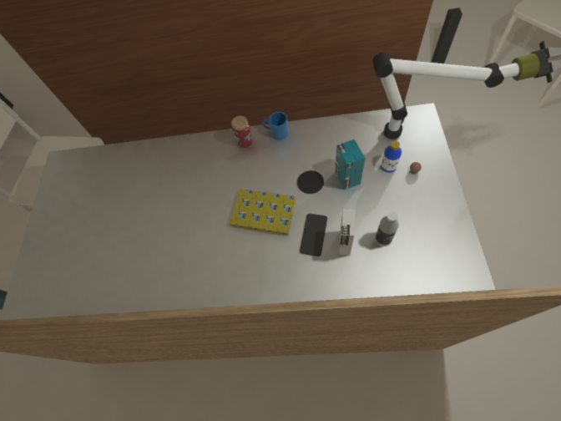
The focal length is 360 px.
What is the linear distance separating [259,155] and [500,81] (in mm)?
873

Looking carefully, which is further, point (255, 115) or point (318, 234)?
point (255, 115)

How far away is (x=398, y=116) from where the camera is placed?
1357 millimetres

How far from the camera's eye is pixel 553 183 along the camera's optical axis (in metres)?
2.058

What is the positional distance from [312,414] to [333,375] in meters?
0.196

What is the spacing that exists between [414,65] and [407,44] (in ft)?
1.844

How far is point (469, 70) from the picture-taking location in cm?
120.2

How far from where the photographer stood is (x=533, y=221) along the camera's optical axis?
197.2cm

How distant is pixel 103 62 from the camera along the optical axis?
1591 mm

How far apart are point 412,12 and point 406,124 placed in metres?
0.454

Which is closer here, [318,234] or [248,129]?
[318,234]

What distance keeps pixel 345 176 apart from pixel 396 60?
1.327 ft

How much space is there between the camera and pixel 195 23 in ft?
4.804

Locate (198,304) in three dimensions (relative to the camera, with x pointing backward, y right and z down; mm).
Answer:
(-1243, -289, 329)

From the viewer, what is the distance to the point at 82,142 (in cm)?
194.7

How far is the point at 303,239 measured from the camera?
1.306 m

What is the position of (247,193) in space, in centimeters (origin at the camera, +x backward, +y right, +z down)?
(-139.9, -13.0, -6.6)

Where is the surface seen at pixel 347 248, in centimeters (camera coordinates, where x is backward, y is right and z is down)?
(-121.5, 22.1, 12.7)

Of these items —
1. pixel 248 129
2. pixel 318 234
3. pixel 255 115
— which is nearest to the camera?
pixel 318 234

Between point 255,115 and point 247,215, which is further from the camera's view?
point 255,115

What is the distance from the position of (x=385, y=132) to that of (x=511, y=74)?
0.431 m

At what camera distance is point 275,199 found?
137.5cm

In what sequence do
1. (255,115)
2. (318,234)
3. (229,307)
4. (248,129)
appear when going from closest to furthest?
(229,307)
(318,234)
(248,129)
(255,115)
